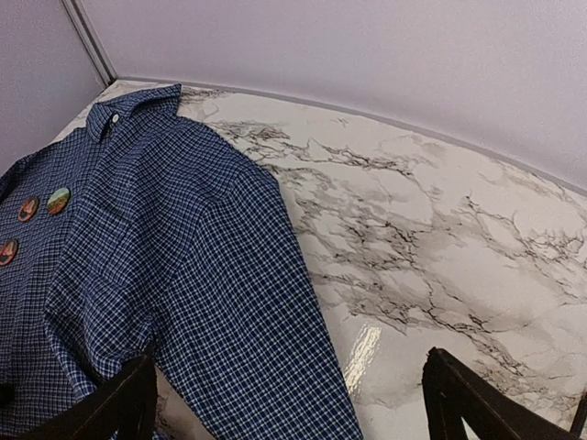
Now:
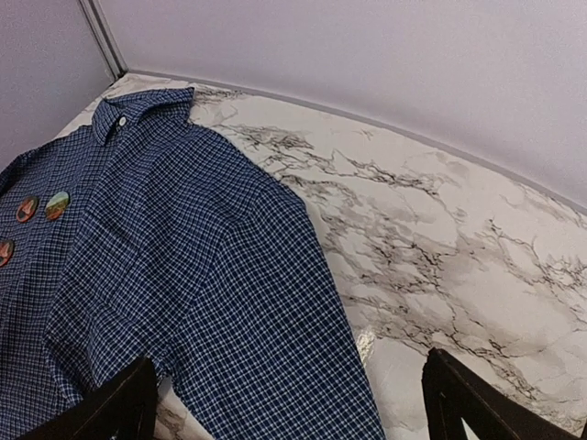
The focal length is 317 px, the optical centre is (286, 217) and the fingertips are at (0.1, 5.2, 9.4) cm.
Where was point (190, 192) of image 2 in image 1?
[176, 177]
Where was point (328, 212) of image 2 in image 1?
[303, 196]
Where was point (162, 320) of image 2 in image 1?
[147, 289]
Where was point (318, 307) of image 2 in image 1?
[291, 284]
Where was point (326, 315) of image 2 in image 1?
[299, 293]
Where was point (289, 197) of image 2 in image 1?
[265, 177]
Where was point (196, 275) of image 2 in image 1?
[178, 251]
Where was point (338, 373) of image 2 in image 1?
[311, 349]
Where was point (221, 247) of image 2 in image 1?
[200, 224]
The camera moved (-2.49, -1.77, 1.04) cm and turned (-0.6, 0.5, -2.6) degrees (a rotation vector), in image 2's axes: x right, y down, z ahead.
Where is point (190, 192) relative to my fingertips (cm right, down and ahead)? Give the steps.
Match in image 1: (176, 177)
Lens distortion: too large to triangulate
Depth ≈ 31.3 cm
Right of the camera ≈ -9.8 cm
Down from the camera ≈ -2.5 cm
From the fingertips = (right, down, depth) - fingertips = (-9.8, -2.5, 31.3) - (0.1, 5.2, 9.4) = (-9.9, -7.7, 21.9) cm
Is that point where the fingertips would close? no
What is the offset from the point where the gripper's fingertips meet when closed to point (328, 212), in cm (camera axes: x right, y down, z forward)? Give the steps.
Match in image 1: (303, 196)
Lens distortion: small
With the camera's turn undone = (303, 196) rotated by (0.6, -0.5, 2.6) degrees = (301, 193)
Parallax in x = 301 - 328 = -27 px
Pixels from centre = 301 - 286 = 15 px
Depth = (focal length * move right - pixels from centre * move ahead) / parallax = (317 * (-2.49) - 15 * 1.04) / (-27) = (-789.33 - 15.6) / (-27) = -804.93 / (-27) = 29.8 cm
Right of the camera = (x - centre x) * depth / focal length = (328 - 286) * 29.8 / 317 = 3.9 cm
Down from the camera = (y - centre y) * depth / focal length = (212 - 217) * 29.8 / 317 = -0.5 cm
From the fingertips = (right, down, depth) - fingertips = (3.9, -0.5, 29.8) - (0.1, 5.2, 9.4) = (3.8, -5.7, 20.4) cm
Is that point where the fingertips would close? no
